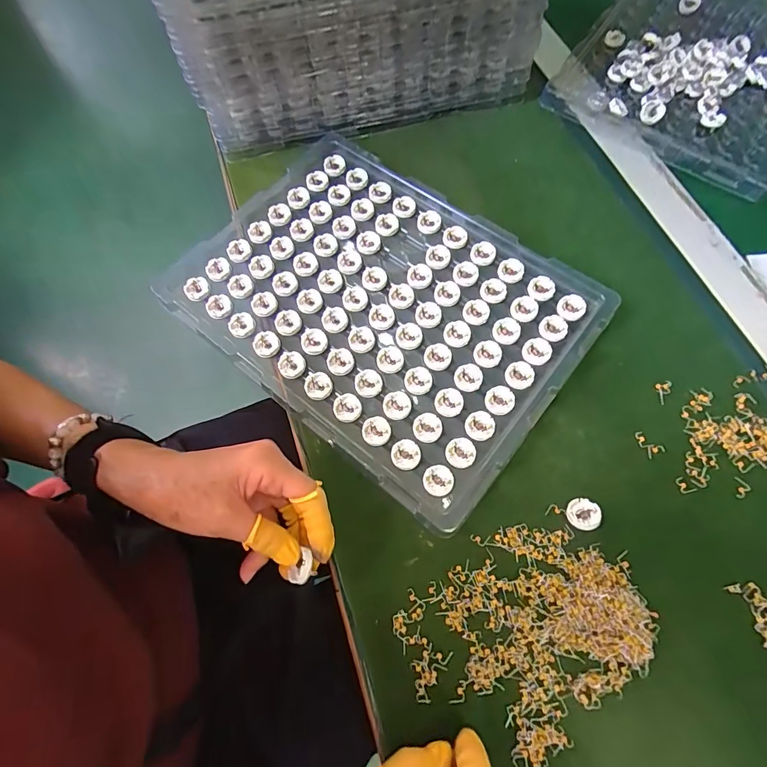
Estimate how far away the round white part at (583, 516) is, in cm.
31.6
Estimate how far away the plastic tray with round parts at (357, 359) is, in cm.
38.7
